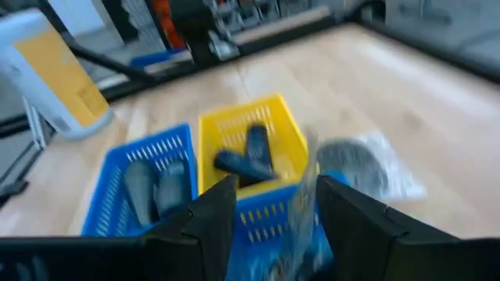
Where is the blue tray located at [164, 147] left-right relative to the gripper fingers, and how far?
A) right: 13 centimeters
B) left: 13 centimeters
B
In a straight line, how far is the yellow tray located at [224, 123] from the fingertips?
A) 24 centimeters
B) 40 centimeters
A
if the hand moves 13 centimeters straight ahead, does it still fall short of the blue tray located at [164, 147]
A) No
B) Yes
B
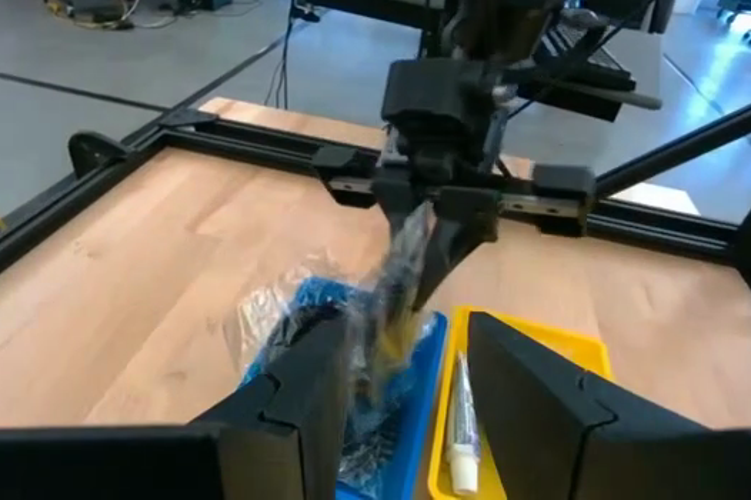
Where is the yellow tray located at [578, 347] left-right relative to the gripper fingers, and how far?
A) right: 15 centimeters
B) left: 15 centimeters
A
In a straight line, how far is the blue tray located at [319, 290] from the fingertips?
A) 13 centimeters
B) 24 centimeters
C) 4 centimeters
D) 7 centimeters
B
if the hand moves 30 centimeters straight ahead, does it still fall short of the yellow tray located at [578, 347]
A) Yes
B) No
B
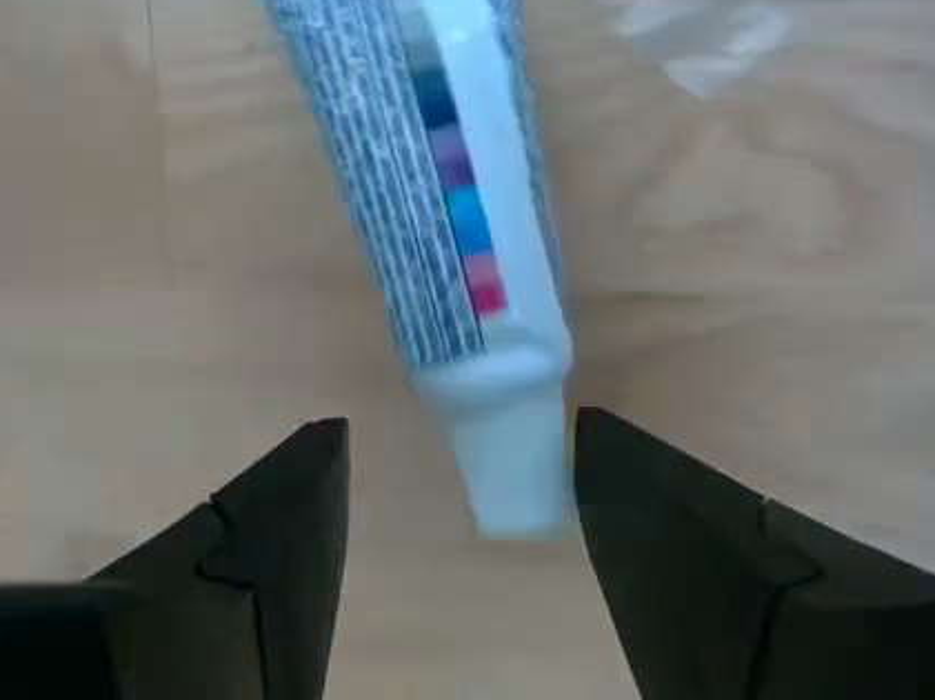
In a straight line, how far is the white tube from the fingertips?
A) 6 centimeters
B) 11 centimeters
A
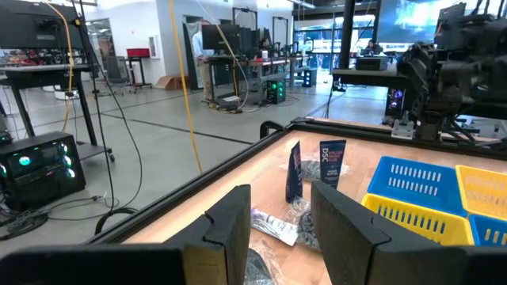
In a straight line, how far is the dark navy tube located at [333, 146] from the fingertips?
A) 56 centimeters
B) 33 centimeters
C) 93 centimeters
B
